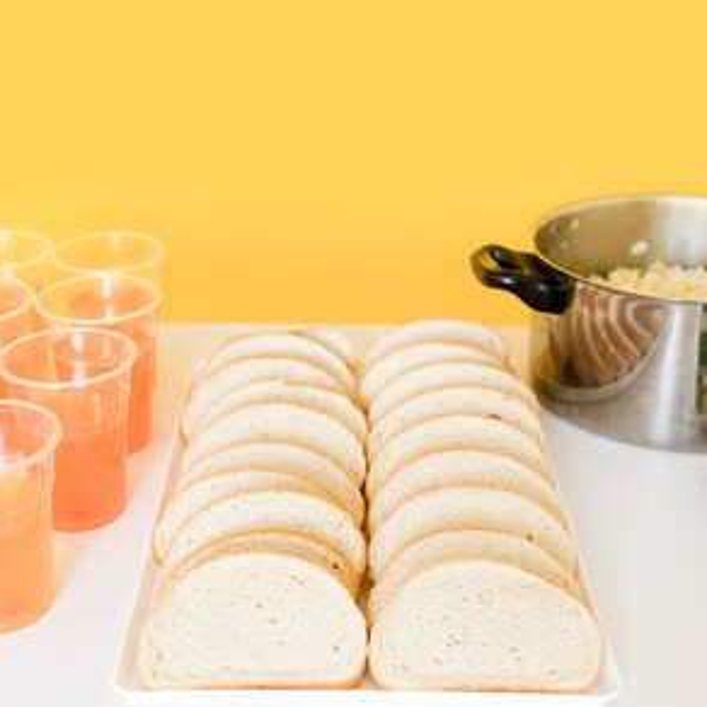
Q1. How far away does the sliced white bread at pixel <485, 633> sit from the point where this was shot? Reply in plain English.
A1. The distance from the camera to the sliced white bread at pixel <485, 633> is 0.794 m.

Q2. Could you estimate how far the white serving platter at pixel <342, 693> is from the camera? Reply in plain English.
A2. In camera coordinates, the white serving platter at pixel <342, 693> has a depth of 0.783 m.

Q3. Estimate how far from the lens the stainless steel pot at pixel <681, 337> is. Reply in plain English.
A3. The range from the camera to the stainless steel pot at pixel <681, 337> is 0.965 m.

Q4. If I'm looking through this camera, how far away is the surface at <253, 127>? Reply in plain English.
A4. Along the camera's viewing axis, the surface at <253, 127> is 1.536 m out.

